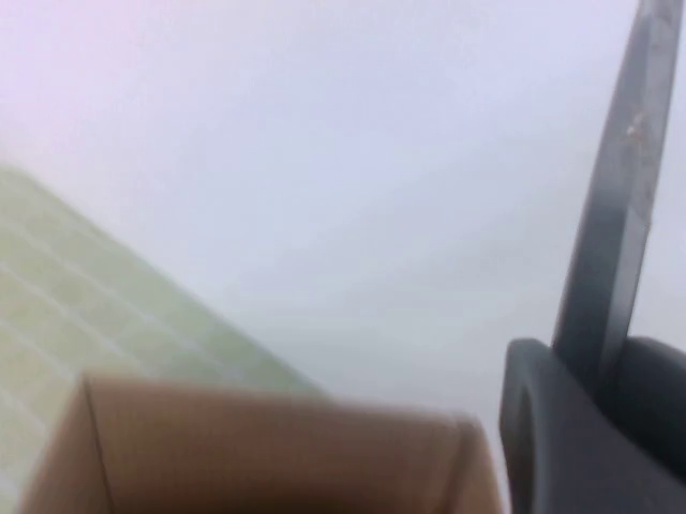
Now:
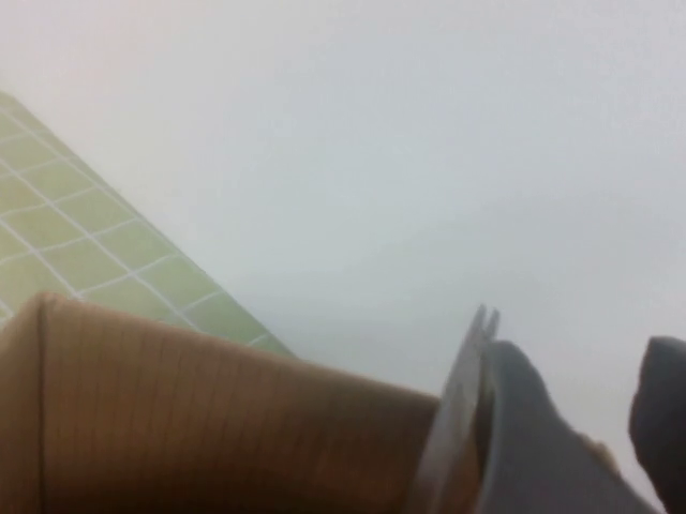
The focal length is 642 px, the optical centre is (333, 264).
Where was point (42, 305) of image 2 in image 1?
[88, 381]
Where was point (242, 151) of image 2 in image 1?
[214, 211]
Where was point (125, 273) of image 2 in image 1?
[141, 320]
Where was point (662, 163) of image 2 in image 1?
[487, 209]
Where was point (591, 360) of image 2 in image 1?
[478, 343]
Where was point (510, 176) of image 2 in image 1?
[399, 221]
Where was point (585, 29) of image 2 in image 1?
[421, 124]
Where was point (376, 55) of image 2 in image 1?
[294, 141]
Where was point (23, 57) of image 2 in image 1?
[24, 147]
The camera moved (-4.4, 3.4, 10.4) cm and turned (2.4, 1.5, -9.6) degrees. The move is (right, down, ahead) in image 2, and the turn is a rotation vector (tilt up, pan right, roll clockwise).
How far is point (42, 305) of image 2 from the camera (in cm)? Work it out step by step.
Match in image 1: (88, 381)
Lens distortion: small
With the camera's turn undone = (88, 381) rotated by (-2.4, -1.5, 9.6) degrees = (48, 365)
Disparity in y = 365 - 305 = 60 px
Pixels from centre = 365 - 264 = 101 px
Depth = (focal length · move down - pixels from centre · move ahead) / disparity = (642 · 3.4 - 101 · 10.4) / 60 = (2182.8 - 1050.4) / 60 = 1132.4 / 60 = 18.9 cm
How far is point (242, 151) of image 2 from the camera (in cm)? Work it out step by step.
Match in image 1: (214, 211)
Lens distortion: small
With the camera's turn undone = (214, 211) rotated by (-2.4, -1.5, 9.6) degrees = (205, 217)
Disparity in y = 217 - 151 = 66 px
Pixels from centre = 217 - 264 = -47 px
Depth = (focal length · move down - pixels from centre · move ahead) / disparity = (642 · 3.4 - (-47) · 10.4) / 66 = (2182.8 - (-488.8)) / 66 = 2671.6 / 66 = 40.5 cm
